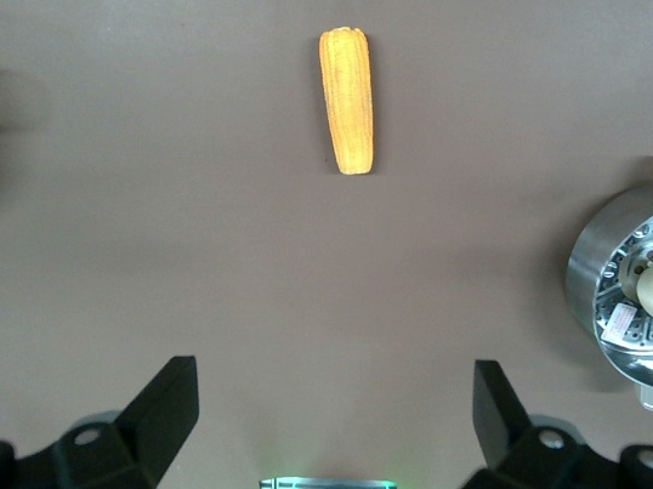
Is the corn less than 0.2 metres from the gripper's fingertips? no
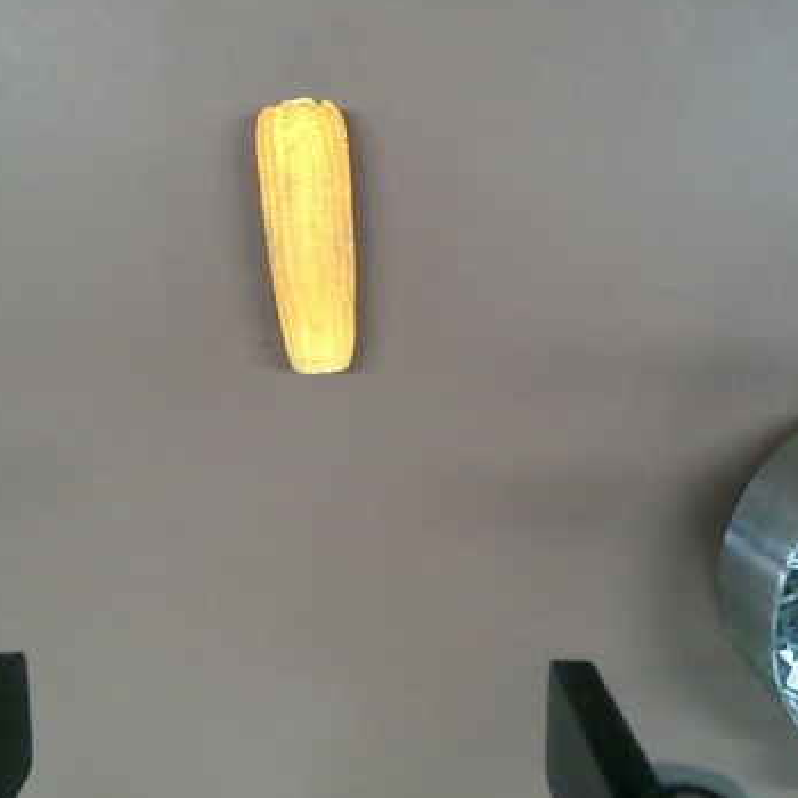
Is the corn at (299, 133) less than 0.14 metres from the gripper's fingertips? no
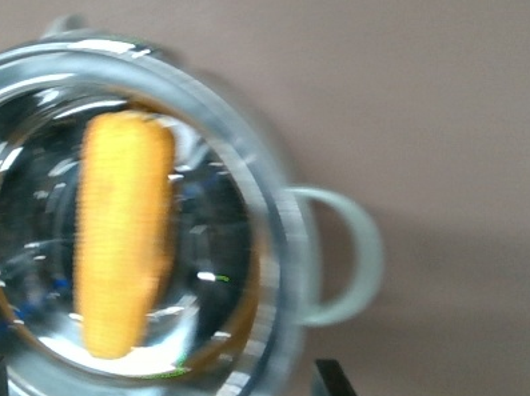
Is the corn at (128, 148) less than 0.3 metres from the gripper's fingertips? yes
